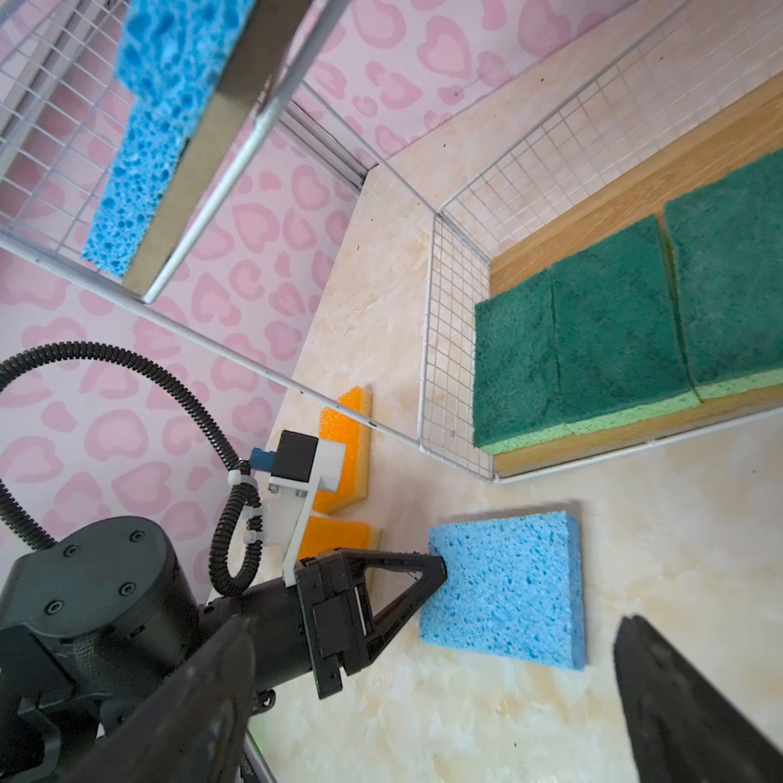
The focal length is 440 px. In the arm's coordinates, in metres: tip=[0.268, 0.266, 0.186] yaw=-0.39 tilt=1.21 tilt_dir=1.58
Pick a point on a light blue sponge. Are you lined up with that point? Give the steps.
Light blue sponge: at (181, 36)
Where the gripper would land if lowered straight down: (706, 668)
Gap right in the picture ≈ 0.018 m (as if seen from straight overhead; perspective puts the point's pixel left of the landing spot)
Gap up in the picture ≈ 0.090 m
Picture right, in the arm's axes = (cos(yaw), sin(yaw)) = (cos(-0.39), sin(-0.39)) = (0.925, -0.380)
Picture up, in the arm's axes = (-sin(yaw), cos(yaw)) = (0.380, 0.925)
Move = gap right * picture right + gap up * picture up = 0.018 * (0.925, -0.380) + 0.090 * (0.380, 0.925) = (0.051, 0.076) m
New position = tip + move = (0.268, 0.266) + (0.051, 0.076) = (0.319, 0.342) m
Distance to move = sqrt(0.051^2 + 0.076^2) = 0.092 m
Lined up (within 0.02 m)? 0.092 >= 0.02, so no
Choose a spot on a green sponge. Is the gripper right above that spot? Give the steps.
Green sponge: at (776, 303)
Where the gripper would land if lowered straight down: (706, 668)
Gap right in the picture ≈ 0.083 m
Gap up in the picture ≈ 0.132 m
Picture right, in the arm's axes = (cos(yaw), sin(yaw)) = (cos(-0.39), sin(-0.39)) = (0.925, -0.380)
Picture up, in the arm's axes = (-sin(yaw), cos(yaw)) = (0.380, 0.925)
Move = gap right * picture right + gap up * picture up = 0.083 * (0.925, -0.380) + 0.132 * (0.380, 0.925) = (0.127, 0.091) m
New position = tip + move = (0.268, 0.266) + (0.127, 0.091) = (0.395, 0.357) m
Distance to move = sqrt(0.127^2 + 0.091^2) = 0.156 m
Lined up (within 0.02 m)? 0.156 >= 0.02, so no
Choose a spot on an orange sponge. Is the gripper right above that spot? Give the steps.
Orange sponge: at (328, 534)
Where the gripper would land if lowered straight down: (706, 668)
Gap right in the picture ≈ -0.289 m
Gap up in the picture ≈ 0.111 m
Picture right, in the arm's axes = (cos(yaw), sin(yaw)) = (cos(-0.39), sin(-0.39)) = (0.925, -0.380)
Picture up, in the arm's axes = (-sin(yaw), cos(yaw)) = (0.380, 0.925)
Move = gap right * picture right + gap up * picture up = -0.289 * (0.925, -0.380) + 0.111 * (0.380, 0.925) = (-0.225, 0.212) m
New position = tip + move = (0.268, 0.266) + (-0.225, 0.212) = (0.043, 0.478) m
Distance to move = sqrt((-0.225)^2 + 0.212^2) = 0.309 m
Lined up (within 0.02 m)? 0.309 >= 0.02, so no
